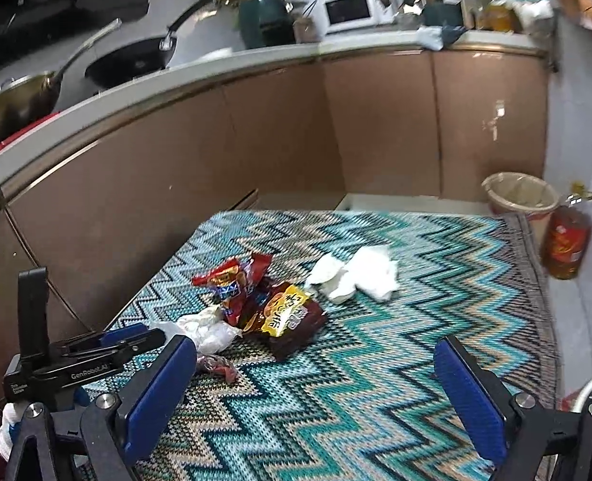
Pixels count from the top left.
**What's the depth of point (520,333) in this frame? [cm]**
22.5 cm.

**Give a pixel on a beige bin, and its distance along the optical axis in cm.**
(518,195), 84.3 cm

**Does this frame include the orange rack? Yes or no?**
No.

